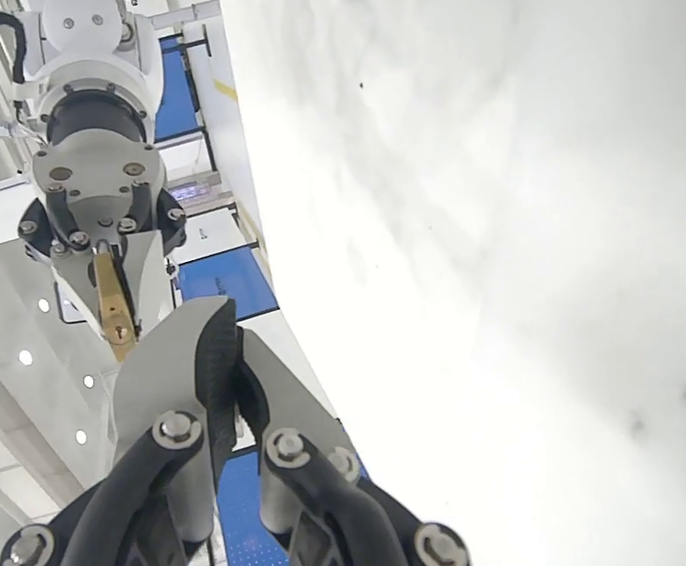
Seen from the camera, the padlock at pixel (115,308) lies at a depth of 0.161 meters.
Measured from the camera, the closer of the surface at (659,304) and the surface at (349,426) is the surface at (659,304).
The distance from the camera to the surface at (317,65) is 0.337 meters.
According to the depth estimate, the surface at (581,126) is 0.150 meters from the camera.
